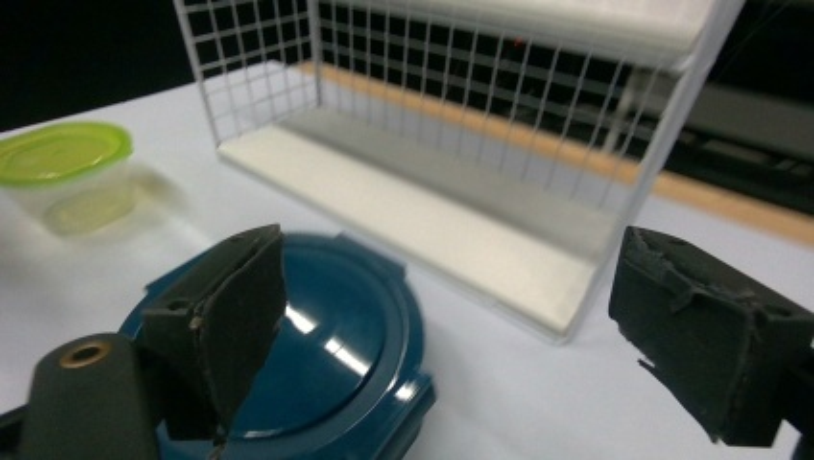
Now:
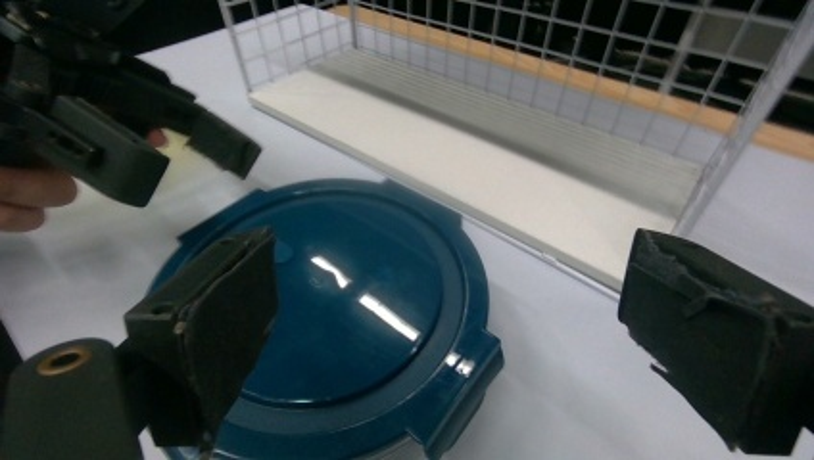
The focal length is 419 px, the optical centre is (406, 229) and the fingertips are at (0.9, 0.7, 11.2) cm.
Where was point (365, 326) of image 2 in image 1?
[316, 365]
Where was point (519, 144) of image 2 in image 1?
[465, 198]
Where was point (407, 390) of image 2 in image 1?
[350, 421]
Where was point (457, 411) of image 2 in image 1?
[393, 440]
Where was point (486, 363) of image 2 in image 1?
[418, 398]
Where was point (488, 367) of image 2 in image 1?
[420, 402]
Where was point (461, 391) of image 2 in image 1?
[395, 423]
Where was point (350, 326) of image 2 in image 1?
[303, 366]
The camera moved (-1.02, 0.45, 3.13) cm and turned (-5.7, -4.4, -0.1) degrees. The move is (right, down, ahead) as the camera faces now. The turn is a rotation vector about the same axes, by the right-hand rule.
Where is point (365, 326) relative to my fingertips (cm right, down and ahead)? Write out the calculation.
Match in image 1: (316, 365)
Lens distortion: small, but there's too little parallax to triangulate reliably
Depth by eye ≈ 16.7 cm
Right of the camera = (x - centre x) * depth / focal length = (365 - 406) * 16.7 / 419 = -1.6 cm
Down from the camera = (y - centre y) * depth / focal length = (326 - 229) * 16.7 / 419 = 3.9 cm
From the fingertips = (right, down, depth) - fingertips = (-1.6, 3.9, 16.7) - (0.9, 0.7, 11.2) = (-2.5, 3.2, 5.5) cm
Between the fingers? no
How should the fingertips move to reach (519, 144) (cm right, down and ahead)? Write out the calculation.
Match in image 1: (465, 198)
Lens distortion: small
Corrected for the turn = (465, 198) rotated by (5.7, 4.4, 0.1) degrees = (499, 155)
Parallax in x = 499 - 519 = -20 px
Pixels from centre = 499 - 406 = 93 px
Depth = (focal length * move right - pixels from centre * move ahead) / parallax = (419 * (-1.02) - 93 * 3.13) / (-20) = (-427.38 - 291.09) / (-20) = -718.47 / (-20) = 35.9 cm
Right of the camera = (x - centre x) * depth / focal length = (519 - 406) * 35.9 / 419 = 9.7 cm
Down from the camera = (y - centre y) * depth / focal length = (144 - 229) * 35.9 / 419 = -7.3 cm
From the fingertips = (right, down, depth) - fingertips = (9.7, -7.3, 35.9) - (0.9, 0.7, 11.2) = (8.8, -8.0, 24.7) cm
Between the fingers? no
